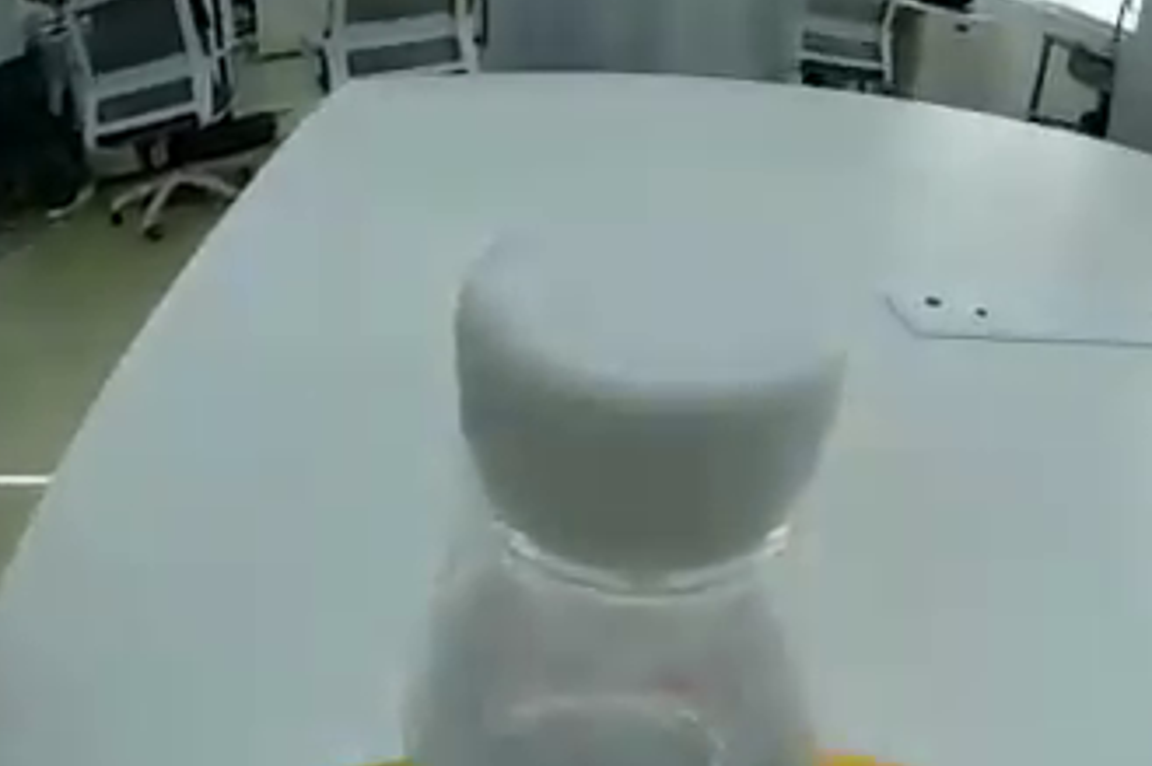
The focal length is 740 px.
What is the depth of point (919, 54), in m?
2.680
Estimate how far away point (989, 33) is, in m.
2.639
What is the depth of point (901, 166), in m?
0.640
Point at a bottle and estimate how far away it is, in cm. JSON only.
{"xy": [607, 708], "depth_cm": 7.2}
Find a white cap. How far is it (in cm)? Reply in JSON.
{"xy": [646, 376], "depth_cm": 4.9}
